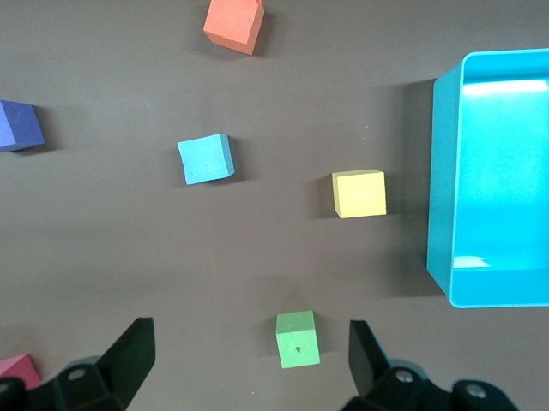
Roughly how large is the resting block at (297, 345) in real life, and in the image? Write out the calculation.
True size ≈ 8.3 cm
Edges: (292, 312), (300, 365)
Size in the image = √((300 - 292)² + (365 - 312)²) = 54 px
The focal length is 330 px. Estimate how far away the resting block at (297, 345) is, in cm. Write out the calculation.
Depth = focal length · true size / size in the image = 330 · 8.3 / 54 = 50.7 cm
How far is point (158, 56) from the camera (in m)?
0.496
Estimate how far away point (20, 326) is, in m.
0.587
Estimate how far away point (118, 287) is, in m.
0.567
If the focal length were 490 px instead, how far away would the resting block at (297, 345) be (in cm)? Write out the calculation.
Depth = focal length · true size / size in the image = 490 · 8.3 / 54 = 75.3 cm
